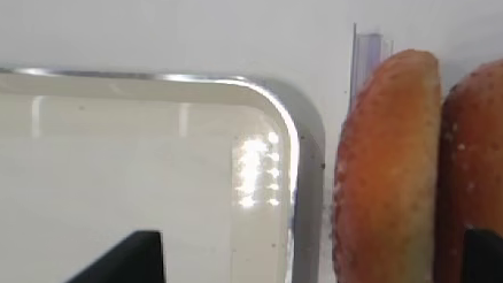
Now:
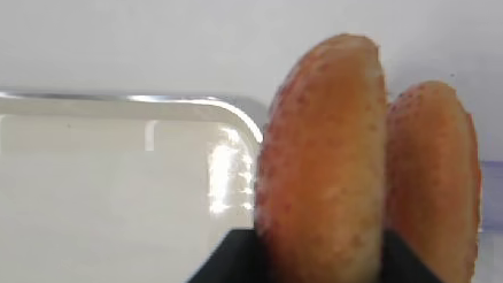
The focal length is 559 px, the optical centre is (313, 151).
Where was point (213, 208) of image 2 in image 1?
[240, 203]
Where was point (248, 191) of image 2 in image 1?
[275, 187]
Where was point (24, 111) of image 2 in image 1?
[35, 90]
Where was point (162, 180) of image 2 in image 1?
[182, 169]
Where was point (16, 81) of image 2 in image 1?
[27, 58]
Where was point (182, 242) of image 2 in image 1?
[203, 238]
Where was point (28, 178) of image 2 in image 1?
[38, 165]
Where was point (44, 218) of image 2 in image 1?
[55, 208]
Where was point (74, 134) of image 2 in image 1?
[88, 116]
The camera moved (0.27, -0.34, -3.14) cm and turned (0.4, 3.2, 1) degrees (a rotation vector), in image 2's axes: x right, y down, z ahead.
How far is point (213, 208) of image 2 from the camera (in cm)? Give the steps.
Match in image 1: (240, 203)
Lens distortion: small
Without the rotation = (240, 203) rotated by (-0.4, -3.2, -1) degrees = (209, 209)
Parallax in x = 209 - 213 = -4 px, too small to triangulate
Depth ~ 27.9 cm
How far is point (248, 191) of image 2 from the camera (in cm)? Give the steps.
Match in image 1: (275, 187)
Lens distortion: small
Without the rotation = (275, 187) rotated by (-0.4, -3.2, -1) degrees = (244, 192)
Parallax in x = 244 - 248 = -4 px, too small to triangulate
Depth ~ 27.7 cm
